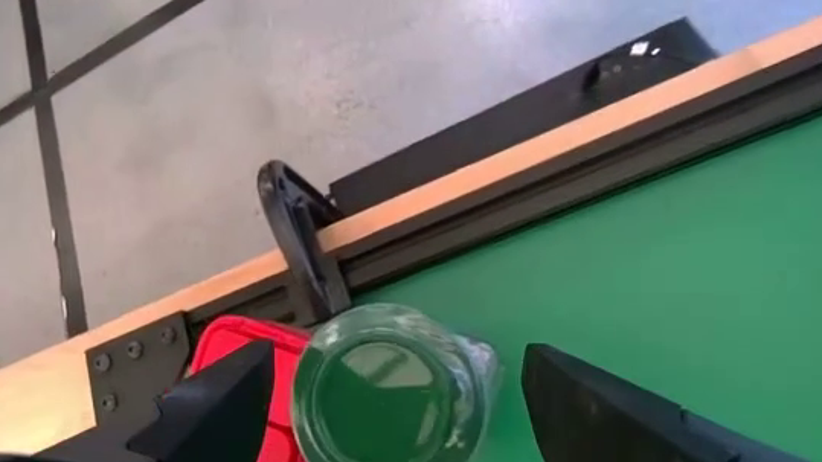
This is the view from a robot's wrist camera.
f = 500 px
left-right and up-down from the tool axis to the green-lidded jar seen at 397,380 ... 0 mm to the left, then 2 mm down
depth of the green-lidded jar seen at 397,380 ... 108 mm
